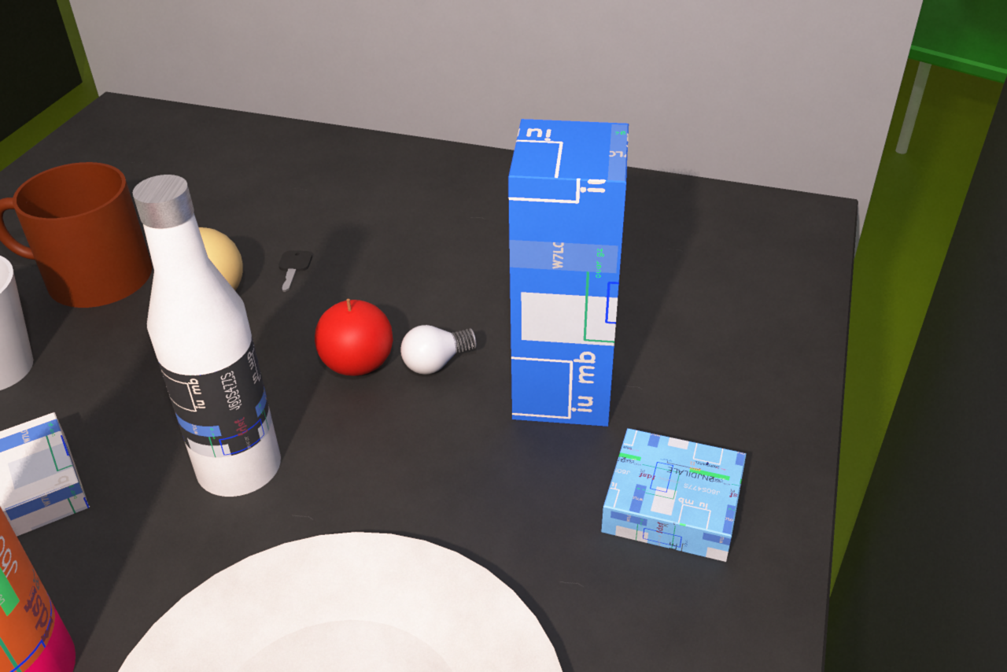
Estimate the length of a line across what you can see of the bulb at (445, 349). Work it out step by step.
Real span ≈ 5.5 cm
Opposite edges: (401, 349), (470, 349)
Apparent span = 470 - 401 = 69 px
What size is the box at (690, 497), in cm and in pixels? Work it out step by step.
Real span ≈ 8.2 cm
Opposite edges: (611, 480), (736, 507)
Apparent span = √((736 - 611)² + (507 - 480)²) = 128 px
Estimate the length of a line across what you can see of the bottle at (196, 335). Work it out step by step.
Real span ≈ 5.8 cm
Opposite edges: (154, 350), (247, 319)
Apparent span = √((247 - 154)² + (350 - 319)²) = 98 px
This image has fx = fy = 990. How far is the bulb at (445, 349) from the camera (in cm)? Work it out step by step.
Depth = focal length · real span / apparent span = 990 · 5.5 / 69 = 78.9 cm
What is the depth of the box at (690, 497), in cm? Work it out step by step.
Depth = focal length · real span / apparent span = 990 · 8.2 / 128 = 63.4 cm
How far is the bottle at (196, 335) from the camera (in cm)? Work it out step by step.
Depth = focal length · real span / apparent span = 990 · 5.8 / 98 = 58.6 cm
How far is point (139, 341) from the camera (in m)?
0.812
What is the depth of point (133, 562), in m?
0.644
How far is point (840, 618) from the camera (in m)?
1.225
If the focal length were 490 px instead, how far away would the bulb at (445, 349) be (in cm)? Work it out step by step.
Depth = focal length · real span / apparent span = 490 · 5.5 / 69 = 39.1 cm
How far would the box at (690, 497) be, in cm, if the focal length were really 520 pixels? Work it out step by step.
Depth = focal length · real span / apparent span = 520 · 8.2 / 128 = 33.3 cm
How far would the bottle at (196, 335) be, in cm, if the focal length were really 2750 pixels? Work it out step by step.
Depth = focal length · real span / apparent span = 2750 · 5.8 / 98 = 162.8 cm
